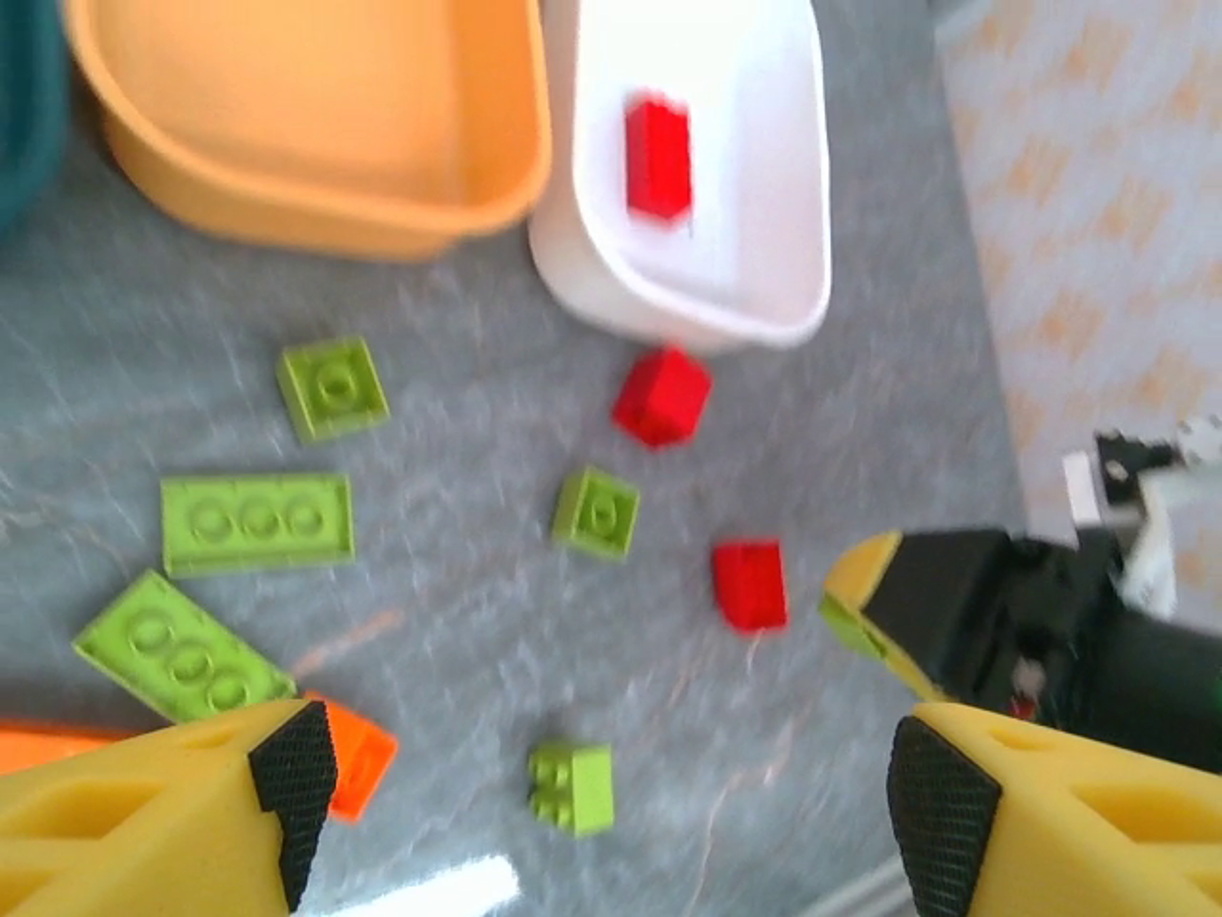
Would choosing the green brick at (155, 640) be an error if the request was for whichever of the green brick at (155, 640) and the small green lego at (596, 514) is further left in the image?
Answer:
No
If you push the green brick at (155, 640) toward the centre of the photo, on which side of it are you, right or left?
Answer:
Left
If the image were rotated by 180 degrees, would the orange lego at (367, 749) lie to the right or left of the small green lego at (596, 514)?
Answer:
Right
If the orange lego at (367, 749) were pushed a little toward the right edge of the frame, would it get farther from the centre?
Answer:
No
